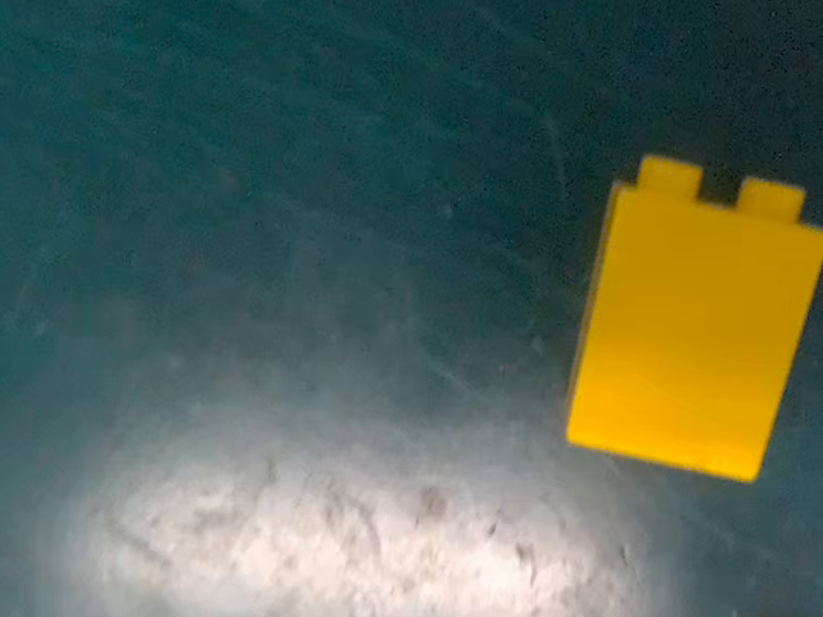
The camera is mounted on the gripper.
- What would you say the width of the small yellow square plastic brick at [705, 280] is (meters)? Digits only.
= 0.032
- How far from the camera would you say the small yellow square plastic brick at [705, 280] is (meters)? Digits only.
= 0.113
